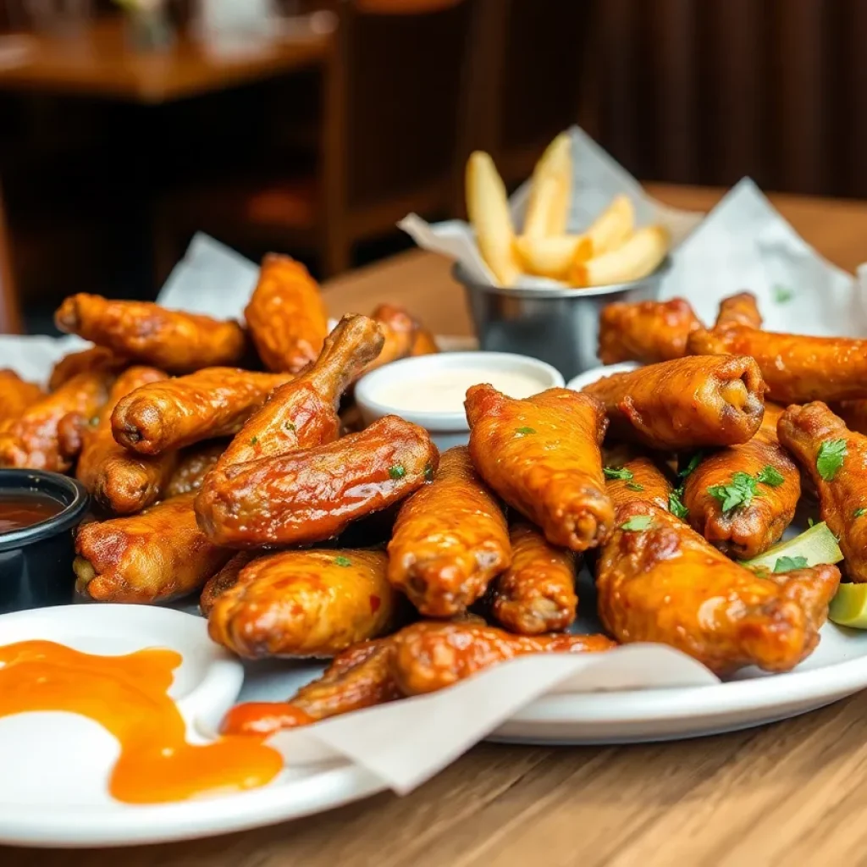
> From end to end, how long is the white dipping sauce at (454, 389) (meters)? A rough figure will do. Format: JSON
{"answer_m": 0.06}
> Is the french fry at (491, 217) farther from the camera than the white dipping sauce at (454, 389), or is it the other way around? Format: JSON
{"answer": "french fry"}
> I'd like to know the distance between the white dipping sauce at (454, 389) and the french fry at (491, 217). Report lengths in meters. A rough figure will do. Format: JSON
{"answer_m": 0.14}
